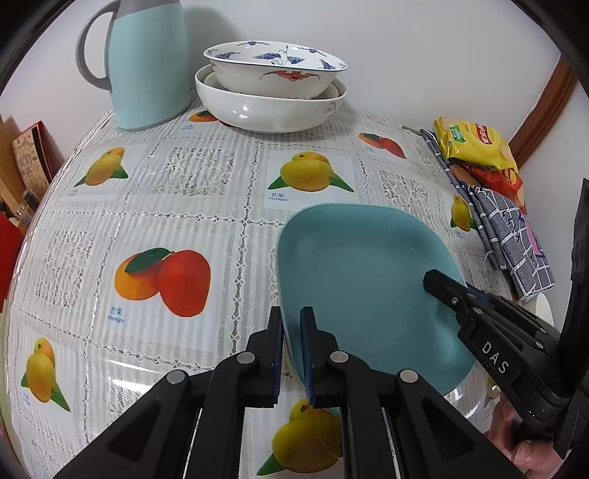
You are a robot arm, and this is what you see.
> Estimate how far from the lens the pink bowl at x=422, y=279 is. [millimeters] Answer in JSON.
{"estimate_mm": null}
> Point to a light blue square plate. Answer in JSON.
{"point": [364, 280]}
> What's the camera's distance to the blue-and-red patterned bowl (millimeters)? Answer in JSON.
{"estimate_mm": 159}
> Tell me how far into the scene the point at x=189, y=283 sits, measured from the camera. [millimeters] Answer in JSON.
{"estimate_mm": 156}
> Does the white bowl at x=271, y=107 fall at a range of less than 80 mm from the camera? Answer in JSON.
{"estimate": false}
